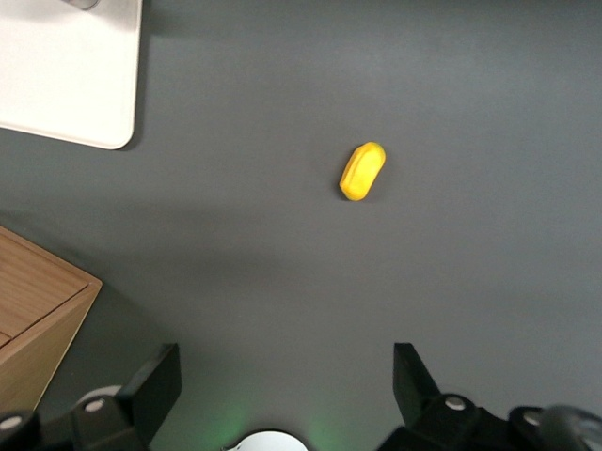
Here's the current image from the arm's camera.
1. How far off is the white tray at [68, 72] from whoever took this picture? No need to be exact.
48 centimeters
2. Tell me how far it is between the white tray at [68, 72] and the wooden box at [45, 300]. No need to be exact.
30 centimeters
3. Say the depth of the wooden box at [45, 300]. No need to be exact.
48 centimeters
